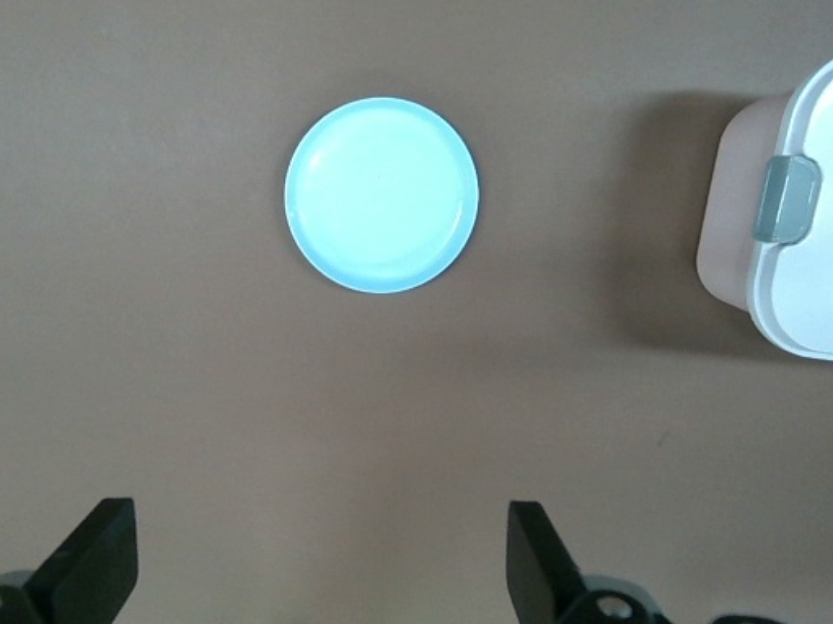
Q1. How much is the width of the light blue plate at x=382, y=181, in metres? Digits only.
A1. 0.184

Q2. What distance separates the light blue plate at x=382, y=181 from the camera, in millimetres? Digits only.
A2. 610

